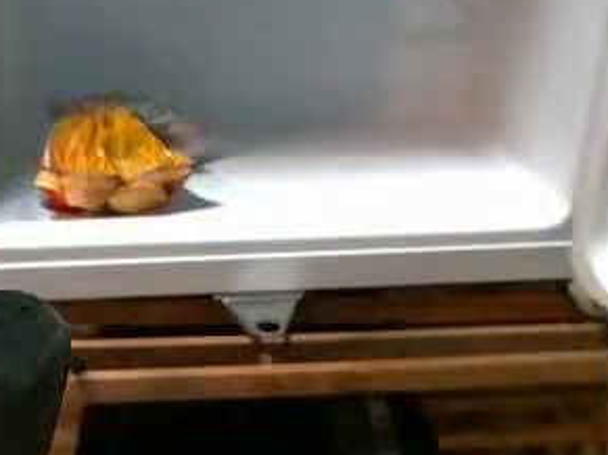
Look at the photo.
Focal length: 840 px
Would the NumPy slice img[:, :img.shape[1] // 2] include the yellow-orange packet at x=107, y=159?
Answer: yes
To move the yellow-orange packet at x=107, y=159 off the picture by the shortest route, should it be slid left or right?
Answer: left
